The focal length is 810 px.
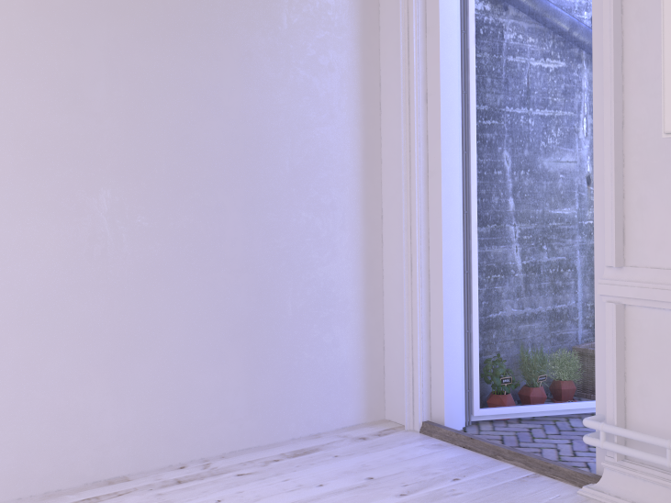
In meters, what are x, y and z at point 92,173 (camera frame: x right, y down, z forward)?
(-0.93, -0.30, 3.13)

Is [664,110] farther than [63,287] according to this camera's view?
No

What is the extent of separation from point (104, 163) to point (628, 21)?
200cm

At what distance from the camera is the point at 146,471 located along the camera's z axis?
332 centimetres

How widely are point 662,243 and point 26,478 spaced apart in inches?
94.8

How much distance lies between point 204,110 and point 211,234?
52 cm

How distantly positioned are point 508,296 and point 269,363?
1.16 m

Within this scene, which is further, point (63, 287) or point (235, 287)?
point (235, 287)

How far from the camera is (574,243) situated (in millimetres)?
3877

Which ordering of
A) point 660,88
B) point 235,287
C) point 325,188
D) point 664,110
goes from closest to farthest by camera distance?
point 664,110 → point 660,88 → point 235,287 → point 325,188

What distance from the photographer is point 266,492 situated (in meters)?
3.05

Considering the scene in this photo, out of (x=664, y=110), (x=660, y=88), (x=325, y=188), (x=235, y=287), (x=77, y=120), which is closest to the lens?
(x=664, y=110)

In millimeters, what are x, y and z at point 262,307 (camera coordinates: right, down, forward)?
(-320, 246, 3582)

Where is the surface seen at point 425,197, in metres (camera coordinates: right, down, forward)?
(0.41, -0.25, 3.71)

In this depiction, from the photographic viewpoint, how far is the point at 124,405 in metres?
3.25

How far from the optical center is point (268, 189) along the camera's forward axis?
3.57m

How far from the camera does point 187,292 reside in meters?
3.38

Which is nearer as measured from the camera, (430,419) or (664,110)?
(664,110)

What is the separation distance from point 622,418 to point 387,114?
5.81 feet

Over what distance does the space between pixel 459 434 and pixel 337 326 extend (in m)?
0.74

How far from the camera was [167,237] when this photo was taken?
3.32 metres

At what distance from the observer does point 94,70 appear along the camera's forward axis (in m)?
3.11

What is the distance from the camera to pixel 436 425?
3.70 m
